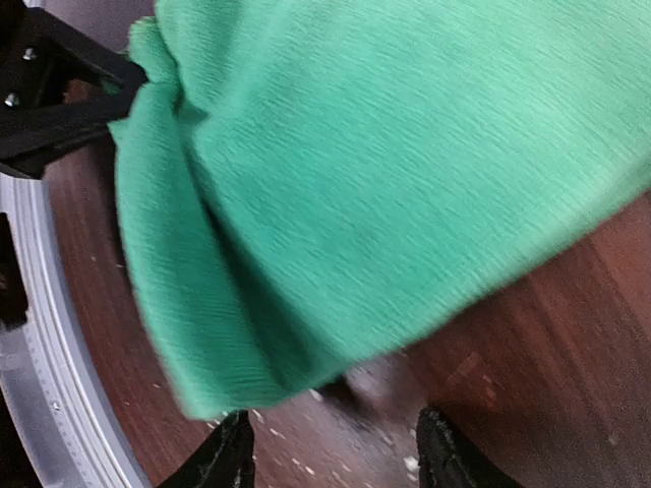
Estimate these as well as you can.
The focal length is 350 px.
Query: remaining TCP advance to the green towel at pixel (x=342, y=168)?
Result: roughly 0.024 m
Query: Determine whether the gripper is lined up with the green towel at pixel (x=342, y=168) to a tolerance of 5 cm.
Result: no
